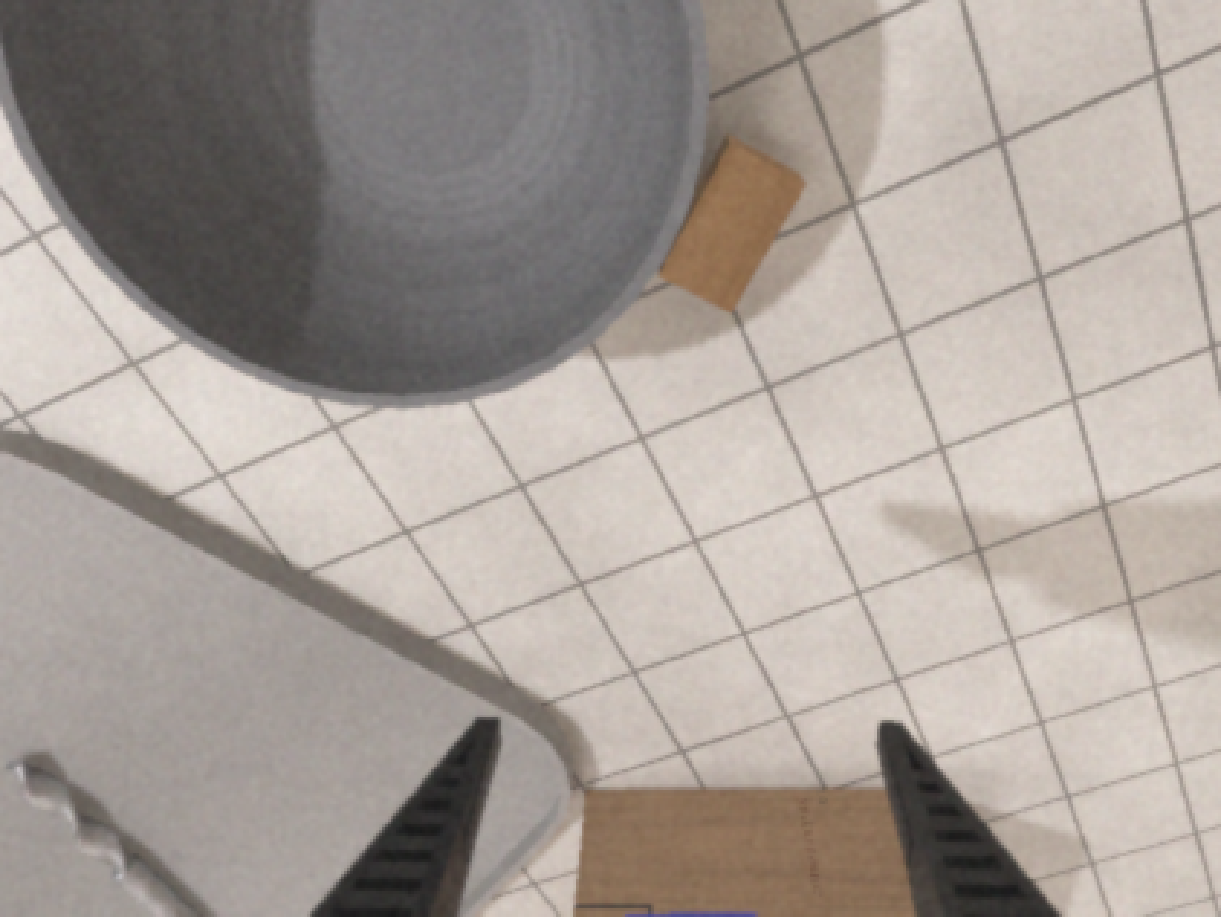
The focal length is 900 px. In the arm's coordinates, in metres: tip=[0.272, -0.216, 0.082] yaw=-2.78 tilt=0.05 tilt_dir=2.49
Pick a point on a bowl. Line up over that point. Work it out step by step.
Bowl: pixel (354, 111)
Where the gripper would land: (680, 418)
Error right in the picture ≈ -0.075 m
Error up in the picture ≈ 0.082 m
Picture right, in the arm's axes = (cos(yaw), sin(yaw)) = (cos(-2.78), sin(-2.78)) = (-0.935, -0.354)
Picture up, in the arm's axes = (-sin(yaw), cos(yaw)) = (0.354, -0.935)
Move = error right × picture right + error up × picture up = -0.075 × (-0.935, -0.354) + 0.082 × (0.354, -0.935) = (0.099, -0.050) m
New position = tip + move = (0.272, -0.216) + (0.099, -0.050) = (0.371, -0.266) m
Length of the move = √(0.099² + (-0.050)²) = 0.111 m
Lined up already (within 0.02 m)? 0.111 ≥ 0.02, so no
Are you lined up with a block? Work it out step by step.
Block: pixel (730, 224)
Where the gripper would land: (680, 418)
Error right in the picture ≈ 0.012 m
Error up in the picture ≈ 0.057 m
Picture right, in the arm's axes = (cos(yaw), sin(yaw)) = (cos(-2.78), sin(-2.78)) = (-0.935, -0.354)
Picture up, in the arm's axes = (-sin(yaw), cos(yaw)) = (0.354, -0.935)
Move = error right × picture right + error up × picture up = 0.012 × (-0.935, -0.354) + 0.057 × (0.354, -0.935) = (0.009, -0.058) m
New position = tip + move = (0.272, -0.216) + (0.009, -0.058) = (0.281, -0.274) m
Length of the move = √(0.009² + (-0.058)²) = 0.059 m
Lined up (within 0.02 m)? 0.059 ≥ 0.02, so no
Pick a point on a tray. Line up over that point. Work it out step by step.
Tray: pixel (111, 695)
Where the gripper would land: (680, 418)
Error right in the picture ≈ -0.178 m
Error up in the picture ≈ -0.095 m
Picture right, in the arm's axes = (cos(yaw), sin(yaw)) = (cos(-2.78), sin(-2.78)) = (-0.935, -0.354)
Picture up, in the arm's axes = (-sin(yaw), cos(yaw)) = (0.354, -0.935)
Move = error right × picture right + error up × picture up = -0.178 × (-0.935, -0.354) + (-0.095) × (0.354, -0.935) = (0.133, 0.152) m
New position = tip + move = (0.272, -0.216) + (0.133, 0.152) = (0.405, -0.064) m
Length of the move = √(0.133² + 0.152²) = 0.202 m
Lined up already (within 0.02 m)? 0.202 ≥ 0.02, so no
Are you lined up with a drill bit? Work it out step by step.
Drill bit: pixel (99, 843)
Where the gripper would land: (680, 418)
Error right in the picture ≈ -0.194 m
Error up in the picture ≈ -0.154 m
Picture right, in the arm's axes = (cos(yaw), sin(yaw)) = (cos(-2.78), sin(-2.78)) = (-0.935, -0.354)
Picture up, in the arm's axes = (-sin(yaw), cos(yaw)) = (0.354, -0.935)
Move = error right × picture right + error up × picture up = -0.194 × (-0.935, -0.354) + (-0.154) × (0.354, -0.935) = (0.127, 0.213) m
New position = tip + move = (0.272, -0.216) + (0.127, 0.213) = (0.399, -0.003) m
Length of the move = √(0.127² + 0.213²) = 0.248 m
Lined up (within 0.02 m)? 0.248 ≥ 0.02, so no
